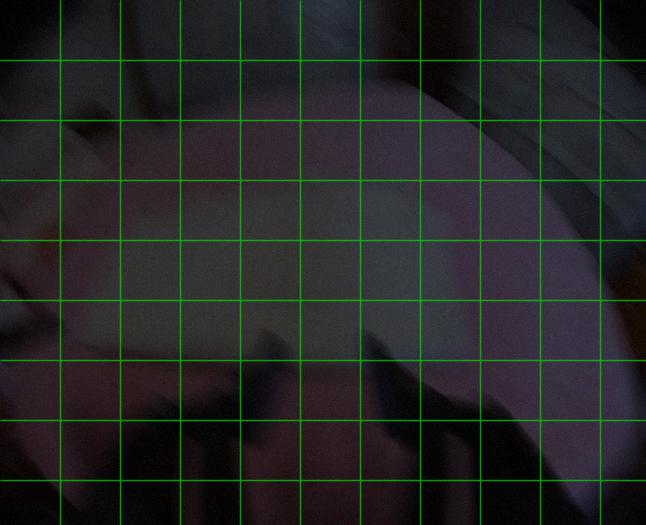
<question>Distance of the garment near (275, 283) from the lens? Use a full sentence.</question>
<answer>From the viewpoint of this photo, the garment near (275, 283) is 28.1 cm away.</answer>
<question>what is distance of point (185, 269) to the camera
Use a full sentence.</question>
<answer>The camera is separated from point (185, 269) by 30.8 cm.</answer>
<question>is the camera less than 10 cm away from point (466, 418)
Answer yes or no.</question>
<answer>yes</answer>
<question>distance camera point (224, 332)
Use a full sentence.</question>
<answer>Seen from the camera, point (224, 332) lies at a depth of 25.3 cm.</answer>
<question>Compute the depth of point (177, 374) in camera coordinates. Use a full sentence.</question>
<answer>The distance from the camera to point (177, 374) is 23.8 cm.</answer>
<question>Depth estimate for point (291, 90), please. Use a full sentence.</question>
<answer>Point (291, 90) has a depth from the camera of 158.8 cm.</answer>
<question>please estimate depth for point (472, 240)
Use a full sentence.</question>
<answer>The z-distance from the camera to point (472, 240) is 32.0 cm.</answer>
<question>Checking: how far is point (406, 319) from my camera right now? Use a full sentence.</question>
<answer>From the lens, point (406, 319) is about 25.4 cm away.</answer>
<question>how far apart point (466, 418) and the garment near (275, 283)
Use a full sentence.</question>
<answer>The direct distance between point (466, 418) and the garment near (275, 283) works out to 24.3 cm.</answer>
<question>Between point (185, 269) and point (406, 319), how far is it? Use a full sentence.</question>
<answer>The Euclidean distance from point (406, 319) to point (185, 269) measures 29.2 cm.</answer>
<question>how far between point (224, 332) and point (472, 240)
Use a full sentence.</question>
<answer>Taking depth into account, point (224, 332) and point (472, 240) are 35.7 cm apart.</answer>
